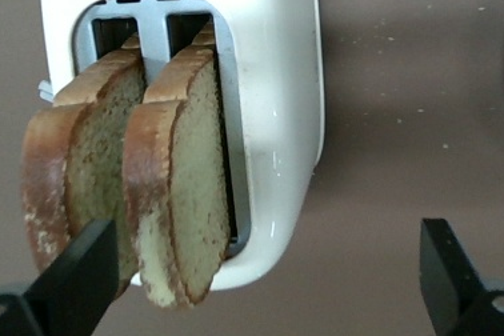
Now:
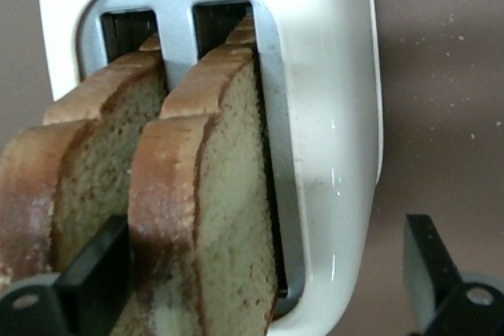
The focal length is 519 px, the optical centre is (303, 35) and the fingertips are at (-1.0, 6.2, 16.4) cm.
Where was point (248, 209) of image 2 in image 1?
[207, 172]
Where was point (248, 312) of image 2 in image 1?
[206, 247]
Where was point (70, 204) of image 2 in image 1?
[76, 164]
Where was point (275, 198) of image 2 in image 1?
[228, 165]
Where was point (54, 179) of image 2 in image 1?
[66, 145]
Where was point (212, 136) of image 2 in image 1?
[181, 116]
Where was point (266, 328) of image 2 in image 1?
[219, 263]
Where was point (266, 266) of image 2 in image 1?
[220, 217]
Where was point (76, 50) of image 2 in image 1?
[72, 48]
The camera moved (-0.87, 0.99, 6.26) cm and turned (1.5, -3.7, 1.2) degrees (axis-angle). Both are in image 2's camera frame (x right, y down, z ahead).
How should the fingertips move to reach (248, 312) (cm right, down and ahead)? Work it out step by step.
In image 1: (206, 247)
Lens distortion: small
Without the rotation = (206, 247) rotated by (-1.5, 3.7, -1.2) degrees = (244, 263)
Parallax in y = 263 - 312 = -49 px
Pixels from centre = 263 - 35 = 228 px
Depth = (focal length × move down - pixels from centre × move ahead) / parallax = (519 × 0.99 - 228 × 6.26) / (-49) = (513.81 - 1427.28) / (-49) = -913.47 / (-49) = 18.6 cm
Right of the camera = (x - centre x) × depth / focal length = (248 - 303) × 18.6 / 519 = -2.0 cm
Down from the camera = (y - centre y) × depth / focal length = (312 - 35) × 18.6 / 519 = 9.9 cm
From the fingertips = (right, down, depth) - fingertips = (-2.0, 9.9, 18.6) - (-1.0, 6.2, 16.4) = (-1.0, 3.7, 2.2) cm
Is that point where the fingertips would close? no
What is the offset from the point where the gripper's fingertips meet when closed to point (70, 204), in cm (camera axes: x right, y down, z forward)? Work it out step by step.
In image 1: (76, 164)
Lens distortion: small
Without the rotation = (76, 164) rotated by (-1.5, 3.7, -1.2) degrees = (116, 179)
Parallax in x = 116 - 70 = 46 px
Pixels from centre = 116 - 303 = -187 px
Depth = (focal length × move right - pixels from centre × move ahead) / parallax = (519 × (-0.87) - (-187) × 6.26) / 46 = (-451.53 - (-1170.62)) / 46 = 719.09 / 46 = 15.6 cm
Right of the camera ≈ -7.1 cm
Down from the camera ≈ 5.2 cm
From the fingertips = (right, down, depth) - fingertips = (-7.1, 5.2, 15.6) - (-1.0, 6.2, 16.4) = (-6.1, -1.0, -0.8) cm
Is that point where the fingertips would close? no
